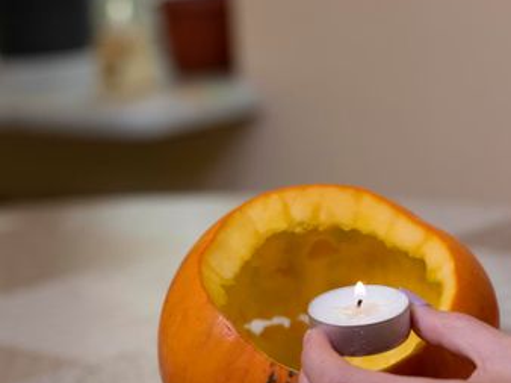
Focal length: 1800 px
1. Taking the lit tea light candle located at column 362, row 318 as the closer one, how much farther is point column 348, row 220? Answer in inches.
4.2 in.
2. Taking point column 325, row 235 as the closer one, how much farther is point column 96, row 318? Answer in inches.
11.8 in.
3. what is distance of the hollowed orange pumpkin located at column 274, row 300 to the camera
Answer in inches.
31.7 in.
